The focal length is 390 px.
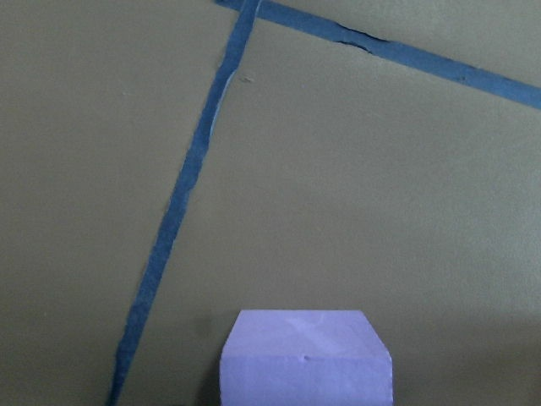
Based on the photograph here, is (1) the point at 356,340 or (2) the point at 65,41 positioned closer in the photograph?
(1) the point at 356,340

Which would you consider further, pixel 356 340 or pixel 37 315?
pixel 37 315

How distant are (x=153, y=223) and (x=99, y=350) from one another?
0.072 metres

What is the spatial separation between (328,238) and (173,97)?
4.25 inches

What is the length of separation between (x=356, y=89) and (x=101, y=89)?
0.434 ft

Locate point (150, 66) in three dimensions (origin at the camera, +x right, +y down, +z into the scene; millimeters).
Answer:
(-63, -71, 204)

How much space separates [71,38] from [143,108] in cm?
5.4

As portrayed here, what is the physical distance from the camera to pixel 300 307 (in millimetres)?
199

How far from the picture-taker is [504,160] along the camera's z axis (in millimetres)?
195

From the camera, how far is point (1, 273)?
206 mm

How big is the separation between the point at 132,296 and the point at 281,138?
112 millimetres

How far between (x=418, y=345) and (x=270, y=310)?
0.076m

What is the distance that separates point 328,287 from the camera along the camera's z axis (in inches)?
7.81

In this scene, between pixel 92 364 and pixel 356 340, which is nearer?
pixel 356 340

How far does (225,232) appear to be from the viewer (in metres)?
0.201

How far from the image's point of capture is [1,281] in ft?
0.677

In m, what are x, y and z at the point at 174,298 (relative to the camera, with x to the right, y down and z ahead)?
(-0.050, 0.050, 0.202)

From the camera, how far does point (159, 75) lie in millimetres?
204

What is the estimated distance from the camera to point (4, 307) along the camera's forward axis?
206mm

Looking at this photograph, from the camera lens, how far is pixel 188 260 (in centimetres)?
20.2

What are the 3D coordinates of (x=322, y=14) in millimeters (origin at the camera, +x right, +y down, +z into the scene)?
(26, -96, 200)
